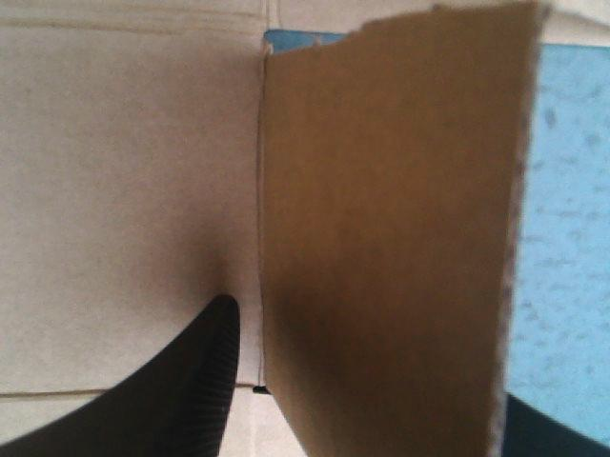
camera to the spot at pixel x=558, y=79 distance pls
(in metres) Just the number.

0.130

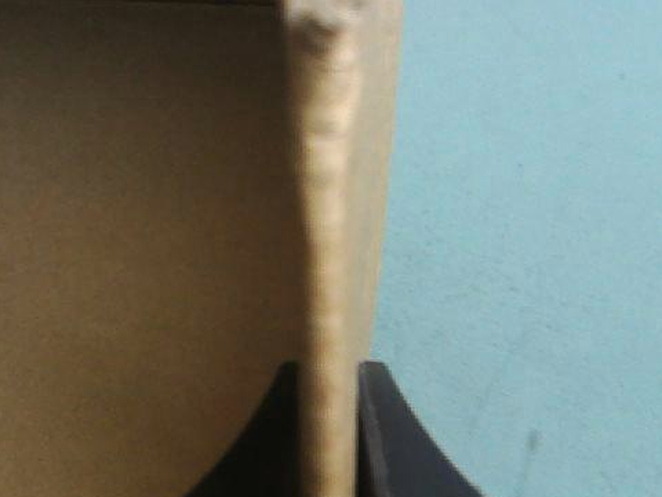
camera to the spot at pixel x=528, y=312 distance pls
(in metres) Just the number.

0.366

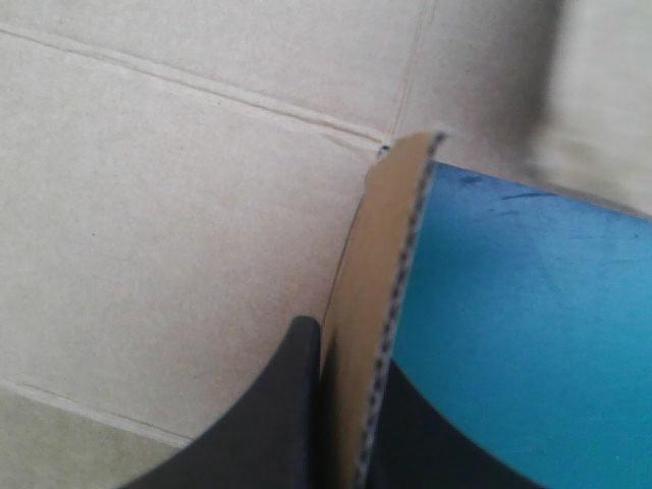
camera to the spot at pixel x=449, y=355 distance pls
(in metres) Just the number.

0.166

